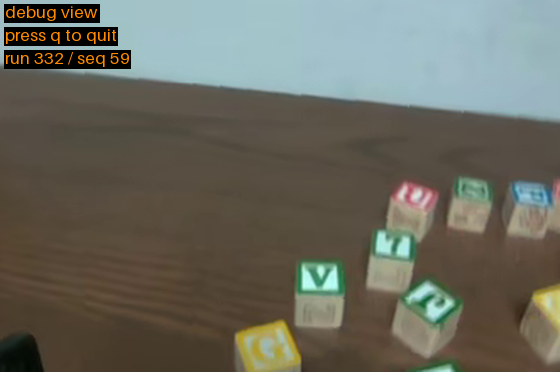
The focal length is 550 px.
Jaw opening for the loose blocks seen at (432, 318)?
1.6 inches
